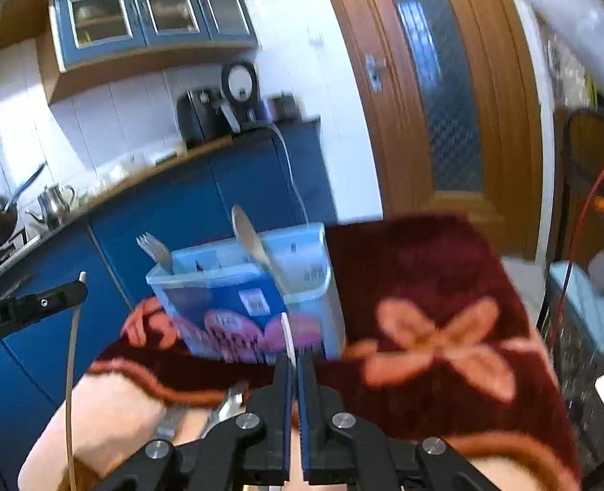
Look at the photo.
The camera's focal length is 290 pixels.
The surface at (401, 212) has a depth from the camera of 1485 millimetres.
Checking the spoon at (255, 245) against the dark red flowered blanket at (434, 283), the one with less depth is the spoon.
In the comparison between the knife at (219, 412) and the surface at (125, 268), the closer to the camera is the knife at (219, 412).
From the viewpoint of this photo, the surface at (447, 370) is 212 millimetres away.
